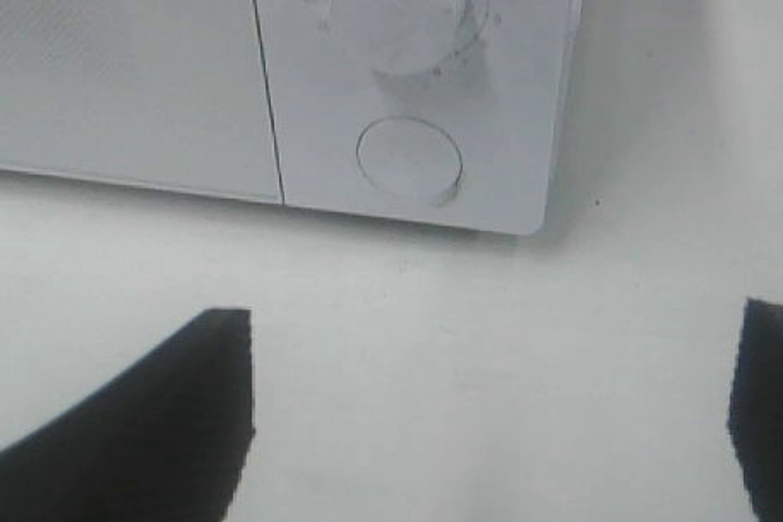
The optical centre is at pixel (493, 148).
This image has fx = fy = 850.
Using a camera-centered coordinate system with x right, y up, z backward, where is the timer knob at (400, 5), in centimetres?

(-2.5, 3.8, -23.2)

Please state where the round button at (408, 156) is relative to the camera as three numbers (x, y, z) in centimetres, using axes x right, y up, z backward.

(-2.8, -0.4, -28.4)

